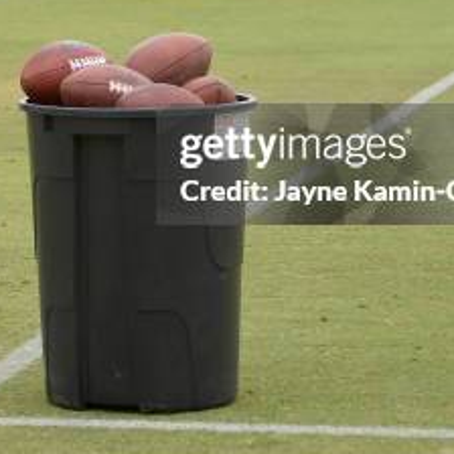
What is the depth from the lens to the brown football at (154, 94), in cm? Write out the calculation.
Opposite edges: (116, 102), (203, 101)
True size across the line of sight: about 20.6 cm
Size in pixels = sqrt((203 - 116)^2 + (102 - 101)^2) = 87 px
Focal length: about 2560 px
Distance = focal length * true size / size in pixels = 2560 * 20.6 / 87 = 606.2 cm
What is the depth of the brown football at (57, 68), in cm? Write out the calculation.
Opposite edges: (28, 100), (90, 44)
True size across the line of sight: about 20.5 cm
Size in pixels = sqrt((90 - 28)^2 + (100 - 44)^2) = 84 px
Distance = focal length * true size / size in pixels = 2560 * 20.5 / 84 = 624.8 cm
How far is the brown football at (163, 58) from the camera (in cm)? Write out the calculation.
Opposite edges: (127, 54), (211, 66)
True size across the line of sight: about 21.6 cm
Size in pixels = sqrt((211 - 127)^2 + (66 - 54)^2) = 85 px
Distance = focal length * true size / size in pixels = 2560 * 21.6 / 85 = 650.5 cm
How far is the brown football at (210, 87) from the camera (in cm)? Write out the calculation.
Opposite edges: (184, 84), (237, 98)
True size across the line of sight: about 13.5 cm
Size in pixels = sqrt((237 - 184)^2 + (98 - 84)^2) = 55 px
Distance = focal length * true size / size in pixels = 2560 * 13.5 / 55 = 628.4 cm
